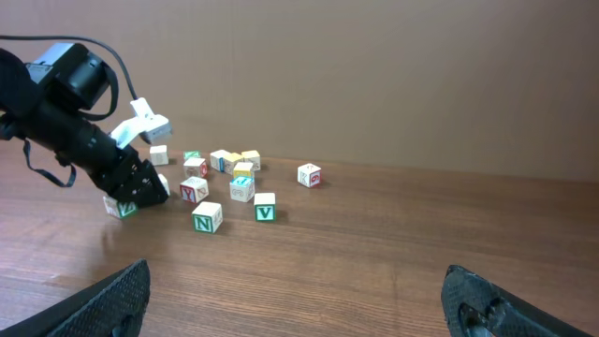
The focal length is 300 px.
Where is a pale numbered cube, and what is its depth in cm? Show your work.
Position in the image: (194, 186)
Edges: (181, 190), (208, 190)
Apparent size = 208 - 181 = 27 px
Real size ~ 4.1 cm
Distance from the camera = focal length * real size / apparent size = 300 * 4.1 / 27 = 45.6 cm
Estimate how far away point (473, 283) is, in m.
0.08
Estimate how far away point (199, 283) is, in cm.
33.4
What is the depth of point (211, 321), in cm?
29.1
